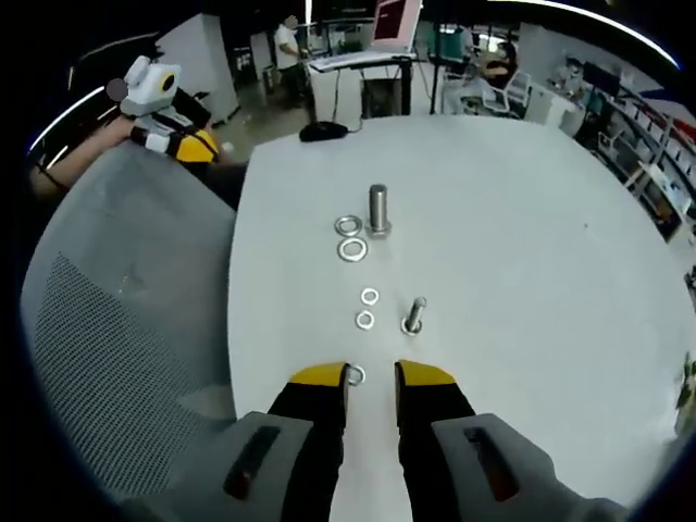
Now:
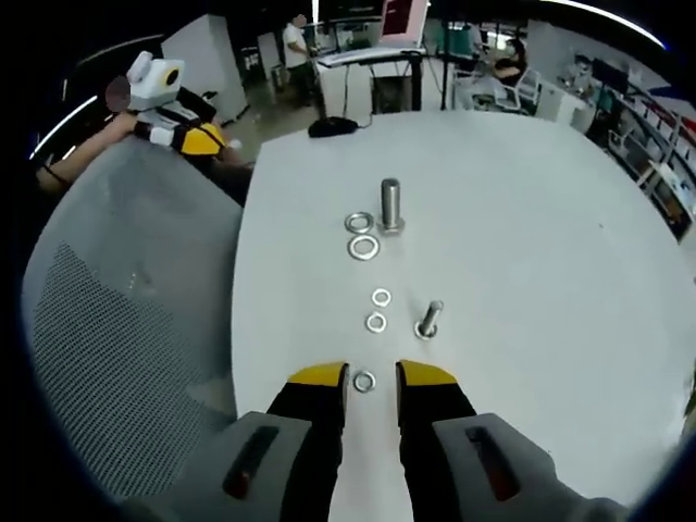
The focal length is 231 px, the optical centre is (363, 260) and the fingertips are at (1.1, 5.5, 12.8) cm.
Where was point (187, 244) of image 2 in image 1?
[183, 248]
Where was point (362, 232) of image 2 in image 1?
[351, 235]
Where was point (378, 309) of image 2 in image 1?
[367, 307]
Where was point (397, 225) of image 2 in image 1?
[384, 228]
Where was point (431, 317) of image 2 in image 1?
[415, 313]
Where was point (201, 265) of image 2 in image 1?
[197, 270]
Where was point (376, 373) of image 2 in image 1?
[366, 367]
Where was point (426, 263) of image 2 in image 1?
[412, 264]
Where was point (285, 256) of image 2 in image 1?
[278, 259]
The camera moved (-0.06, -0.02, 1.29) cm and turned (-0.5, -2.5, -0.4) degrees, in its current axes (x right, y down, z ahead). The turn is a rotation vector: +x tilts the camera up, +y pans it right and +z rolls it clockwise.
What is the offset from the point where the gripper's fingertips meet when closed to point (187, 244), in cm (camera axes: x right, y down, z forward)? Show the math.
Match in image 1: (183, 248)
Lens distortion: too large to triangulate
Estimated depth ~ 22.8 cm
Right of the camera ~ -22.3 cm
Down from the camera ~ -2.1 cm
Offset = (right, down, depth) - fingertips = (-22.3, -2.1, 22.8) - (1.1, 5.5, 12.8) = (-23.4, -7.6, 10.0) cm
Between the fingers? no
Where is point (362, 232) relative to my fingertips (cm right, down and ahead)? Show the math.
Match in image 1: (351, 235)
Lens distortion: small
With the camera's turn undone = (351, 235) rotated by (0.5, 2.5, 0.4) degrees = (361, 233)
Parallax in x = 361 - 362 = -1 px, too small to triangulate
Estimated depth ~ 27.3 cm
Right of the camera = (x - centre x) * depth / focal length = (362 - 363) * 27.3 / 231 = -0.1 cm
Down from the camera = (y - centre y) * depth / focal length = (232 - 260) * 27.3 / 231 = -3.3 cm
Offset = (right, down, depth) - fingertips = (-0.1, -3.3, 27.3) - (1.1, 5.5, 12.8) = (-1.2, -8.8, 14.5) cm
Between the fingers? no
